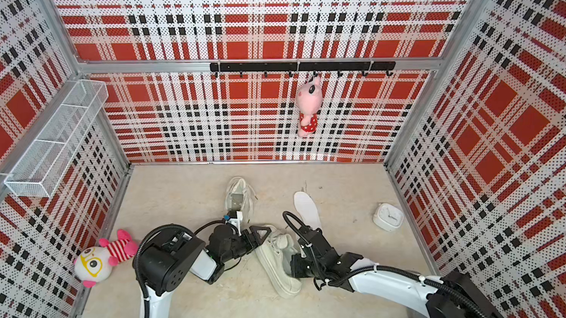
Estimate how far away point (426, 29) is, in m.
0.849
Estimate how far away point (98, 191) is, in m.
1.082
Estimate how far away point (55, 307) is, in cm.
81.8
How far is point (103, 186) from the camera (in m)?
1.113
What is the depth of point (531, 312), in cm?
65.6
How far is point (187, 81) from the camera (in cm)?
97.7
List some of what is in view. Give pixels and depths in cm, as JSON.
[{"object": "white wire mesh basket", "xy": [52, 148], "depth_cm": 75.3}, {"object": "black hook rail", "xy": [265, 67], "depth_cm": 89.6}, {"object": "pink hanging plush toy", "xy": [309, 95], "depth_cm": 91.7}]
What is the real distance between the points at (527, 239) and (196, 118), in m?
1.058
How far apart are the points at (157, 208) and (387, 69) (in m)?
0.947
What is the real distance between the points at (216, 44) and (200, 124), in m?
0.334
